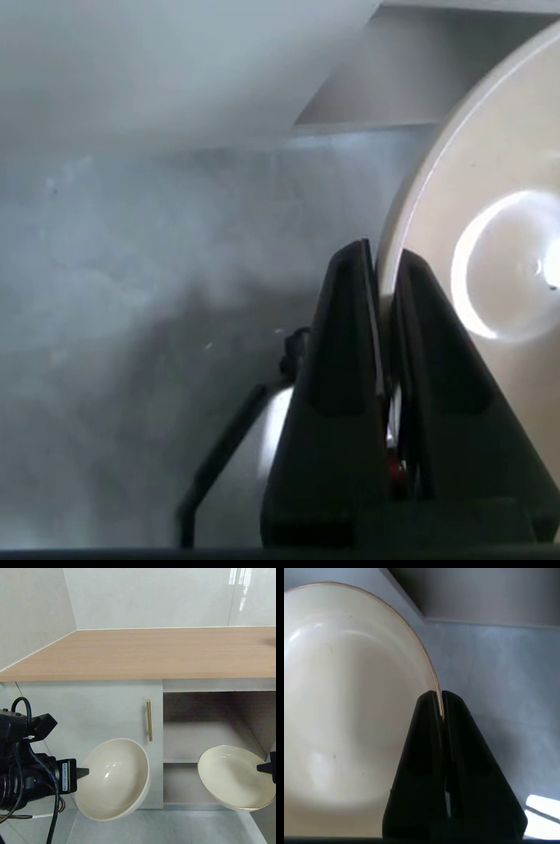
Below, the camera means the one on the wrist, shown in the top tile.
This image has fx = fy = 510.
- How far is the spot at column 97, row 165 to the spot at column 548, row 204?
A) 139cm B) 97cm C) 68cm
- C) 68cm
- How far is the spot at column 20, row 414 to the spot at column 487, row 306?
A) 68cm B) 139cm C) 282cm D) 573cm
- A) 68cm
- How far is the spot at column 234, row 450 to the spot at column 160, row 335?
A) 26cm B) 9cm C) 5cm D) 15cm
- A) 26cm
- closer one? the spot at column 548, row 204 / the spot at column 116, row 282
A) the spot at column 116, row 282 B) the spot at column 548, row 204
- B) the spot at column 548, row 204
